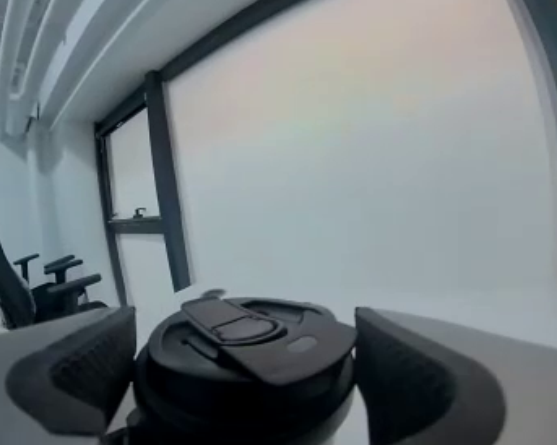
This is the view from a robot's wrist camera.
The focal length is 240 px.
How much farther off is the spot at pixel [99, 202] than the spot at pixel [65, 67] in inches? Format: JSON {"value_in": 27.7}
Give me the direct distance from the spot at pixel [65, 67] to the spot at pixel [397, 83]. I need it in inches. Format: JSON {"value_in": 71.7}
Please give distance of the spot at pixel [120, 46] from the spot at pixel [57, 26]. I need it in inches. Format: JSON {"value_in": 15.7}
Let me check the distance from the spot at pixel [299, 159] to the spot at pixel [99, 202]. I need it in inches. Format: JSON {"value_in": 69.1}
